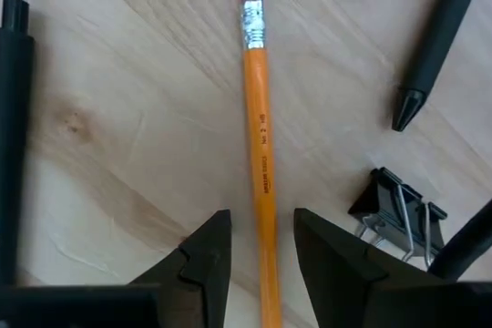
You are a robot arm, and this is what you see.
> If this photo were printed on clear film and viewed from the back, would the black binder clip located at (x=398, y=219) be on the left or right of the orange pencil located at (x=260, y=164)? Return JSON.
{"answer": "left"}
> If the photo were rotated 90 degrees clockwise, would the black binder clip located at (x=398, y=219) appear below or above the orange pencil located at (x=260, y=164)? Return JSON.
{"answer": "below"}
